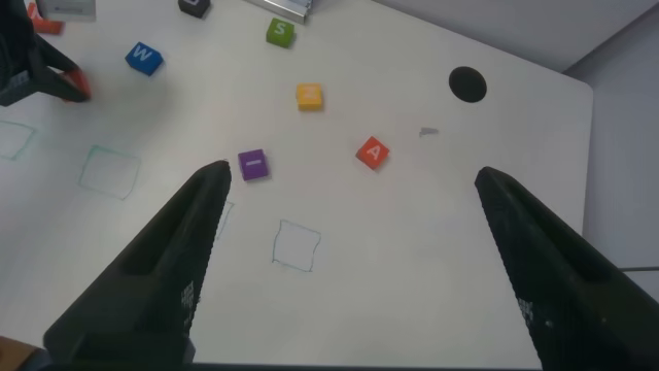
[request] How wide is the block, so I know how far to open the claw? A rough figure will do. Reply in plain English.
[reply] Around 3 cm, I'd say.
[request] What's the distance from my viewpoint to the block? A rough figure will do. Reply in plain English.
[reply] The block sits about 42 cm away.
